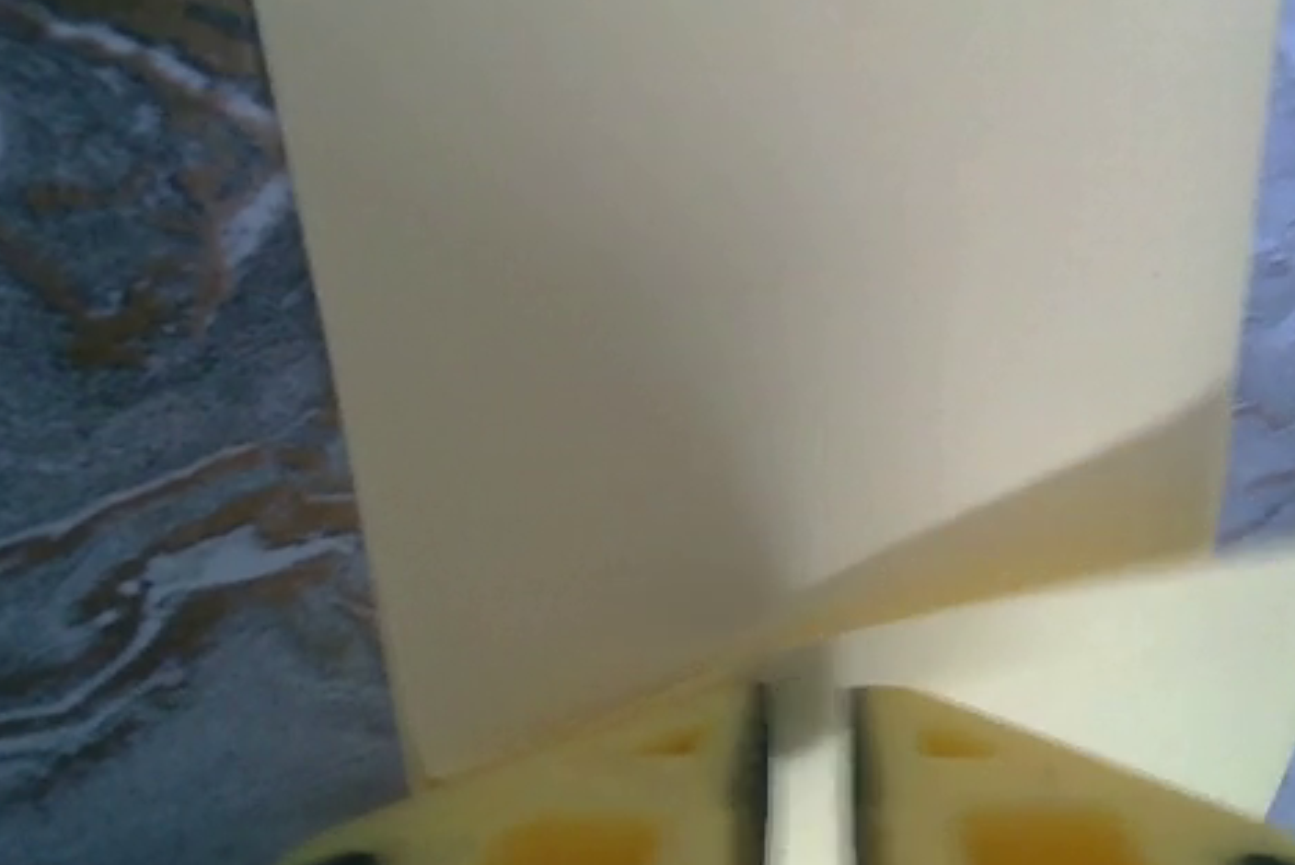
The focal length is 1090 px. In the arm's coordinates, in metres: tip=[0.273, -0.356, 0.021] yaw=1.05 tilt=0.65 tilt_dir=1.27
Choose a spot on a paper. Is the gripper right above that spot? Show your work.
Paper: at (749, 145)
Going straight down, the gripper lands at: (769, 713)
Gap right in the image ≈ -0.002 m
Gap up in the image ≈ 0.050 m
Image right, in the arm's axes = (cos(yaw), sin(yaw)) = (cos(1.05), sin(1.05)) = (0.498, 0.867)
Image up, in the arm's axes = (-sin(yaw), cos(yaw)) = (-0.867, 0.498)
Move = gap right × image right + gap up × image up = -0.002 × (0.498, 0.867) + 0.050 × (-0.867, 0.498) = (-0.044, 0.023) m
Target = tip + move = (0.273, -0.356) + (-0.044, 0.023) = (0.229, -0.333) m
Length of the move = √((-0.044)² + 0.023²) = 0.050 m
Lined up (within 0.02 m)? 0.050 ≥ 0.02, so no
